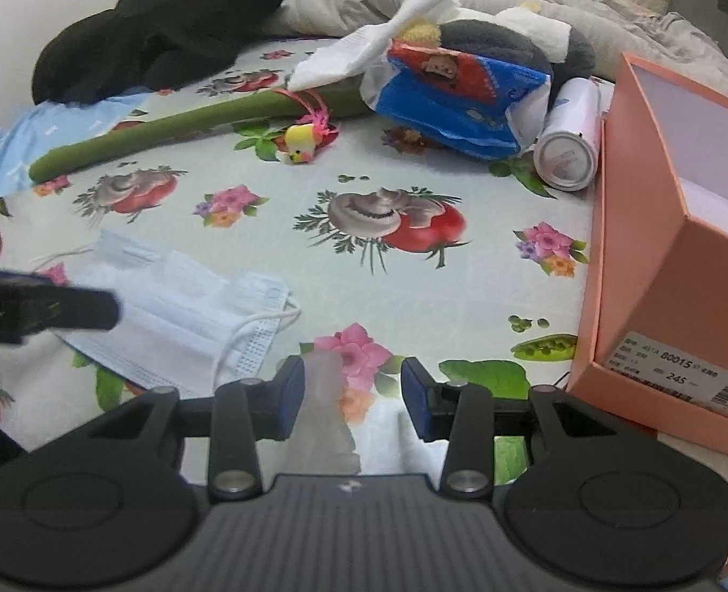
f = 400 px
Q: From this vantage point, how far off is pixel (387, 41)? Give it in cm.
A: About 30.8 cm.
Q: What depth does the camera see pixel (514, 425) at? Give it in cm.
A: I'd estimate 9.6 cm.
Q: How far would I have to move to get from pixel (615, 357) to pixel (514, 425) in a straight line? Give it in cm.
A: About 9.4 cm, straight-line.
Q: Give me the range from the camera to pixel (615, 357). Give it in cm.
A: Close to 15.3 cm.
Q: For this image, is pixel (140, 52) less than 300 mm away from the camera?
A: no
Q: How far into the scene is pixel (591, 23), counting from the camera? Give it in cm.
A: About 47.3 cm from the camera.
